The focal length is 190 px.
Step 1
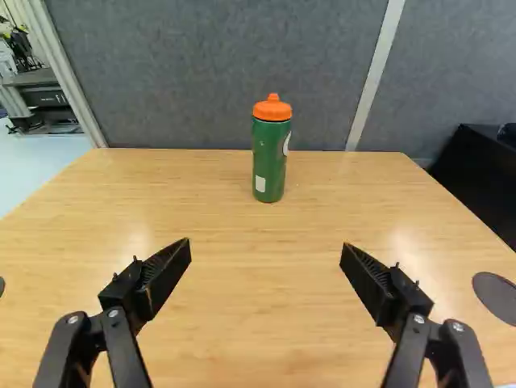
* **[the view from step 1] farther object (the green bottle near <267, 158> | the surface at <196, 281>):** The green bottle near <267, 158>.
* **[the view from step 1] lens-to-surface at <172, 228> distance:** 377mm.
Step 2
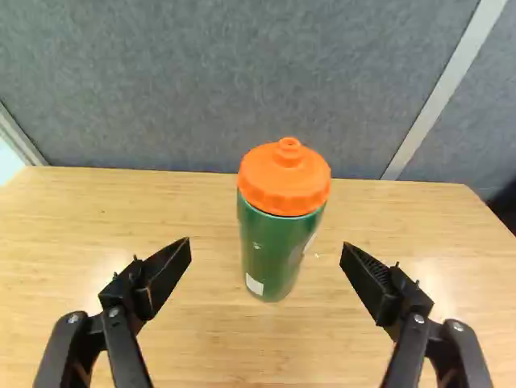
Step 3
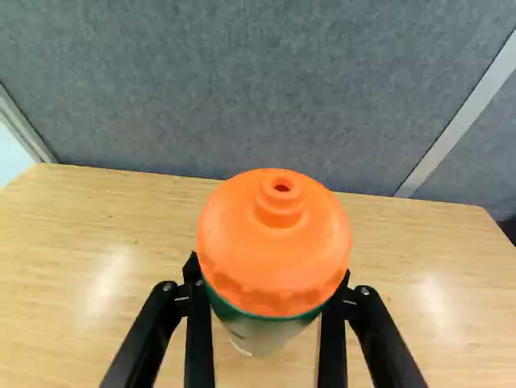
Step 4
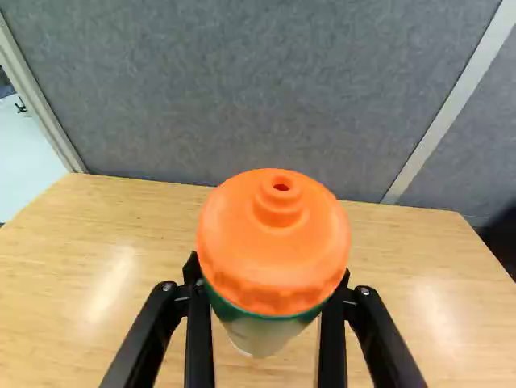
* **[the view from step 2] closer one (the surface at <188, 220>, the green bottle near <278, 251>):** The green bottle near <278, 251>.
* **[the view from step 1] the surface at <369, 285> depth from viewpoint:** 135mm.
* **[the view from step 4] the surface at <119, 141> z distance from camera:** 453mm.
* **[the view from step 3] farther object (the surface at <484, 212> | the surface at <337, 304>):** The surface at <484, 212>.
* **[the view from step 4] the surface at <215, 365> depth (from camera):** 245mm.
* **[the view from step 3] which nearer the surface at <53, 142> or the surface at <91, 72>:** The surface at <91, 72>.
